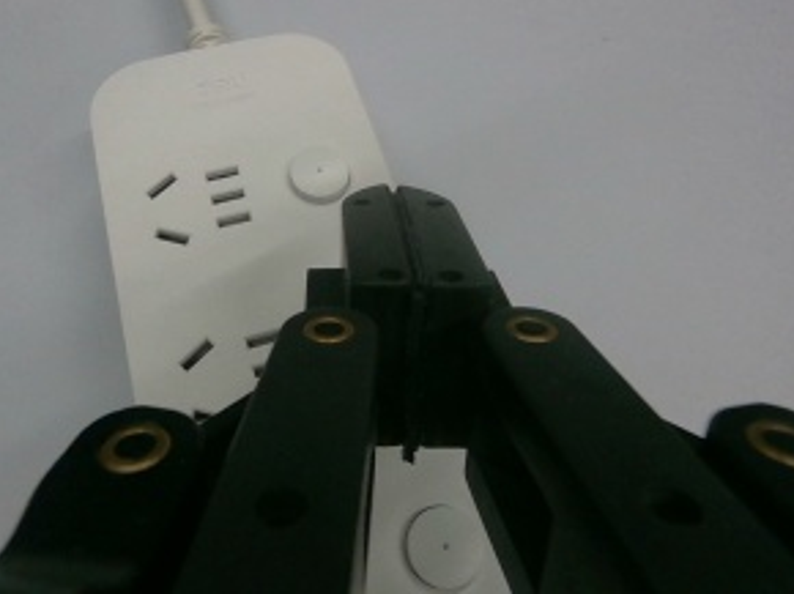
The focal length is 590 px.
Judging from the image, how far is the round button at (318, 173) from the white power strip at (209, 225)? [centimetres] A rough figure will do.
3
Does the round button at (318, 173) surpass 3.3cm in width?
No.
